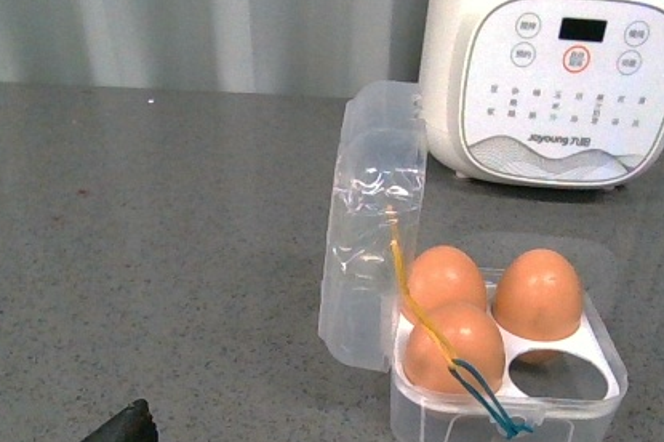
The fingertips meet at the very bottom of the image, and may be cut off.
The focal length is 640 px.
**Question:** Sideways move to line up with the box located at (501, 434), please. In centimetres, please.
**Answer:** 5.2 cm right.

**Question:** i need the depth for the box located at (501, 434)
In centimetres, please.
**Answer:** Approx. 26.8 cm.

